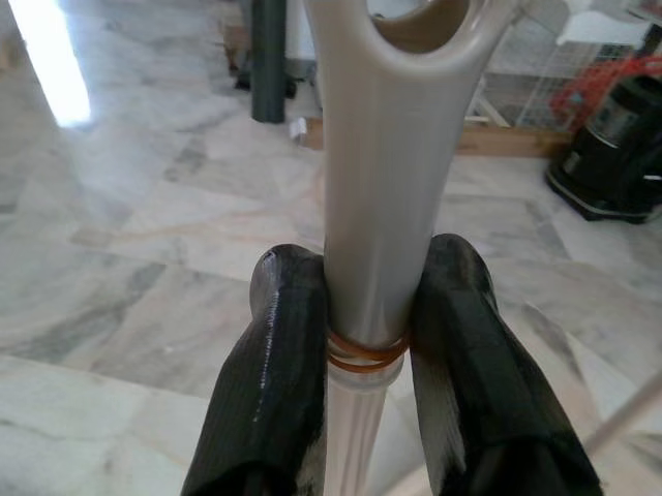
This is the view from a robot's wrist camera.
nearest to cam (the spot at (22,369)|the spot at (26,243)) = spot at (22,369)
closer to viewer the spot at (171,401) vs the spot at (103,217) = spot at (171,401)
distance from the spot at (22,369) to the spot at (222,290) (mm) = 414
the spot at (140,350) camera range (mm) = 874
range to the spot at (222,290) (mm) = 1005
